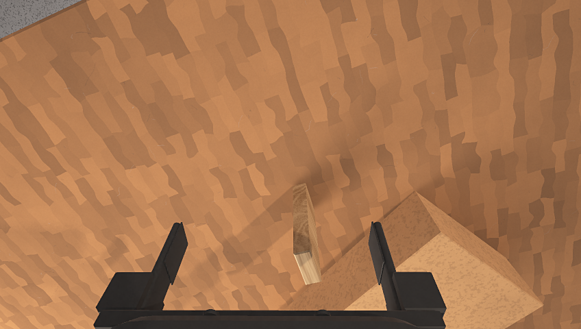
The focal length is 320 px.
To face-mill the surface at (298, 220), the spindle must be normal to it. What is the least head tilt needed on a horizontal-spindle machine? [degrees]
0°
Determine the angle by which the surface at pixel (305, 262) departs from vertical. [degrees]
90°
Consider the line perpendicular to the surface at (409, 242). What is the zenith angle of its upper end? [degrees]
90°
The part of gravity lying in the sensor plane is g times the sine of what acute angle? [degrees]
28°
